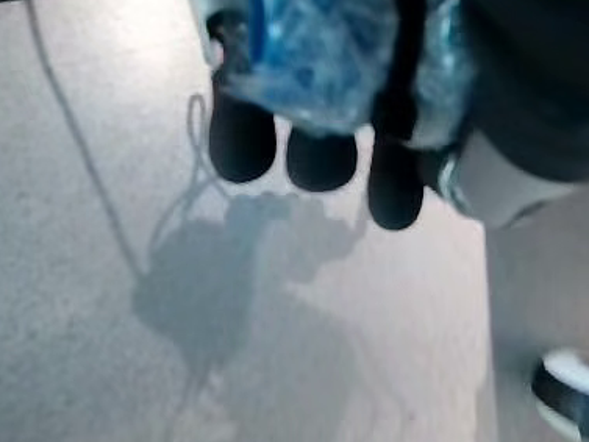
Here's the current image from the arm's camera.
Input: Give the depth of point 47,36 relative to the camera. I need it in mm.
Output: roughly 397 mm
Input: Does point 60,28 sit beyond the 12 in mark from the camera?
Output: yes
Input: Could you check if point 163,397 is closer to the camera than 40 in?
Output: yes
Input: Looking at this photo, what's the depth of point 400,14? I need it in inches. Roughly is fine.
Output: roughly 3 in
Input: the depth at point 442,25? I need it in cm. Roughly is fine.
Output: roughly 8 cm
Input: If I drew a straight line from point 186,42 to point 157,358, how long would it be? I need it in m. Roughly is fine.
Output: roughly 0.26 m
